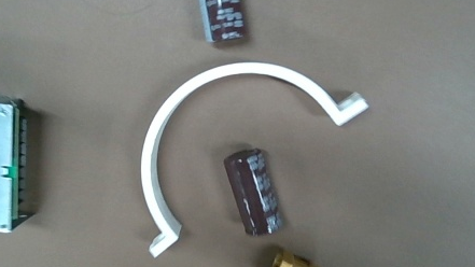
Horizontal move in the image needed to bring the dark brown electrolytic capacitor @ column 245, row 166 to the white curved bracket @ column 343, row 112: right.
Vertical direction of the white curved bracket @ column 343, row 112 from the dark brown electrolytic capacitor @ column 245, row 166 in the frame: up
